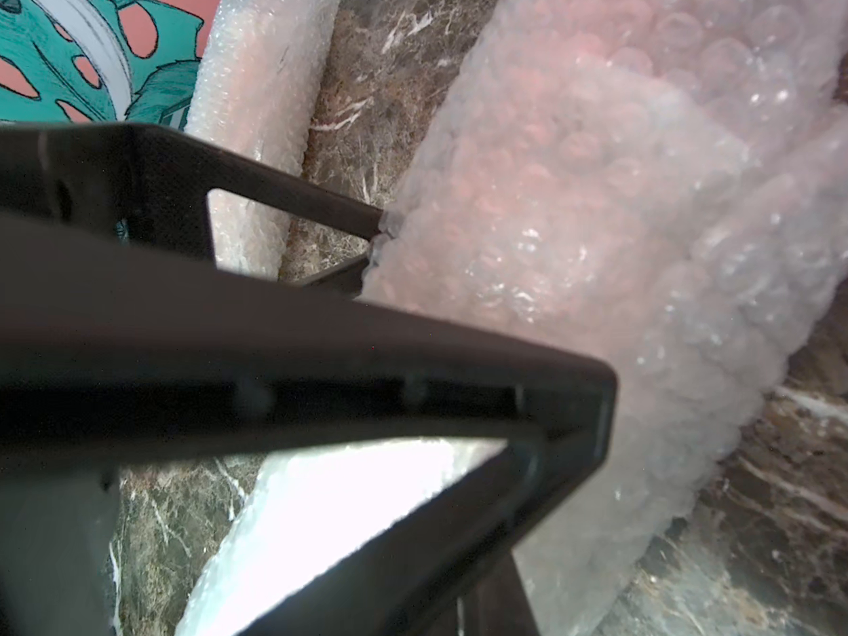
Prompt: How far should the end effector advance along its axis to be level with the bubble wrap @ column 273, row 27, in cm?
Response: I'd say 26.4 centimeters.

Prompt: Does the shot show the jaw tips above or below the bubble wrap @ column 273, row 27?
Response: The jaw tips appear below the bubble wrap @ column 273, row 27 in the shot.

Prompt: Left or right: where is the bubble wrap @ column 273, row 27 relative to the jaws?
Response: Left, no doubt.

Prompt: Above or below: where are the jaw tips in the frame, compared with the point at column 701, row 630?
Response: The jaw tips appear above the point at column 701, row 630 in the frame.

